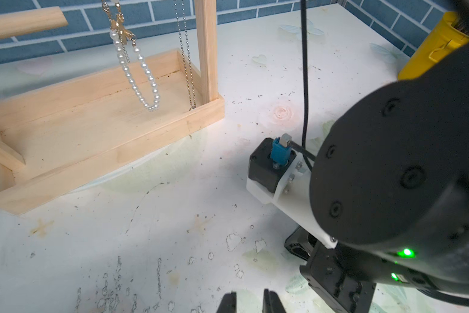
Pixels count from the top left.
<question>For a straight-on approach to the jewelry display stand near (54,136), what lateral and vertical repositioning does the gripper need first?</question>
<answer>Depth aside, aligning with the jewelry display stand near (54,136) needs a move of 11.1 inches left and 0.4 inches up.</answer>
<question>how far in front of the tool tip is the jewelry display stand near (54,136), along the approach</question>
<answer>The forward offset of the jewelry display stand near (54,136) from the gripper's fingertips along the gripper's pointing direction is 9.0 inches.</answer>
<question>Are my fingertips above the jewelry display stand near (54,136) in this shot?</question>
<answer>No.</answer>
